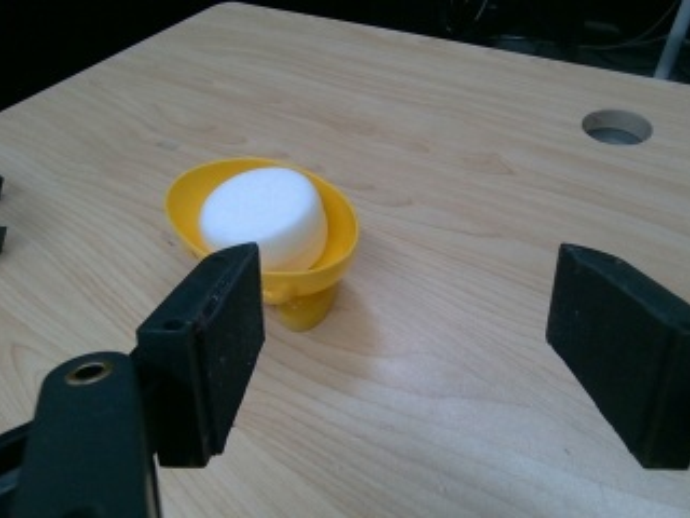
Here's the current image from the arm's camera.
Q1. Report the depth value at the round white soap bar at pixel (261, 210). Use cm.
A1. 23.7 centimetres.

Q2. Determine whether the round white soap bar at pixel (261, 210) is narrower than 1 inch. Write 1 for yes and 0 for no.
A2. 0

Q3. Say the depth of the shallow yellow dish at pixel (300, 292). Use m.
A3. 0.230 metres.

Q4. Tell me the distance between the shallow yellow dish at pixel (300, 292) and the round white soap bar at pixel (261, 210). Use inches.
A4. 1.8 inches.

